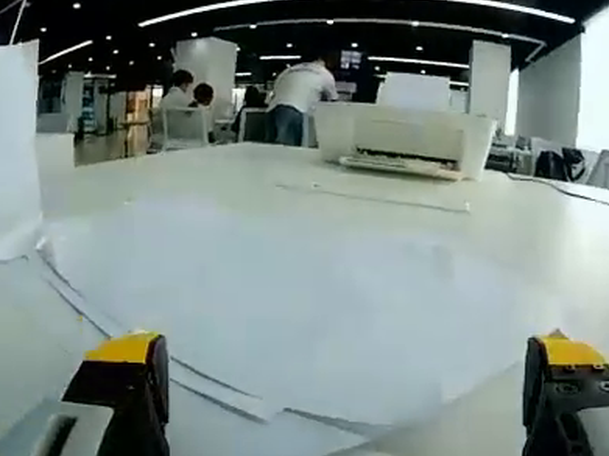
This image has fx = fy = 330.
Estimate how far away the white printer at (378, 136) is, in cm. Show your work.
True size ≈ 40.6 cm
Endpoints: (316, 128), (487, 150)
Size in pixels = √((487 - 316)² + (150 - 128)²) = 172 px
Distance = focal length · true size / size in pixels = 330 · 40.6 / 172 = 77.9 cm
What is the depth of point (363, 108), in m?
0.733
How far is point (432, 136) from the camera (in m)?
0.736
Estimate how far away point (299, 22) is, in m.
5.330
